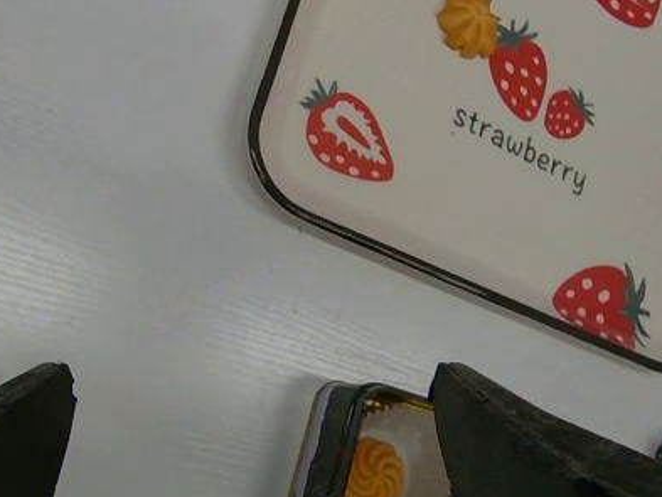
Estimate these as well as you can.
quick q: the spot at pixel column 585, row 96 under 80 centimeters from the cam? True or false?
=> true
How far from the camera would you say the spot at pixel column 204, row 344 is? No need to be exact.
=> 34 centimeters
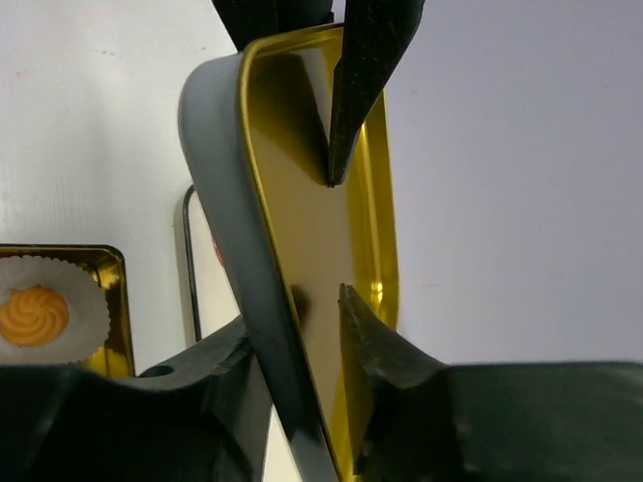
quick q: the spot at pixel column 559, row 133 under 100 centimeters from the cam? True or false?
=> true
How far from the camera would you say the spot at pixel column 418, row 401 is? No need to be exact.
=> 4 centimeters
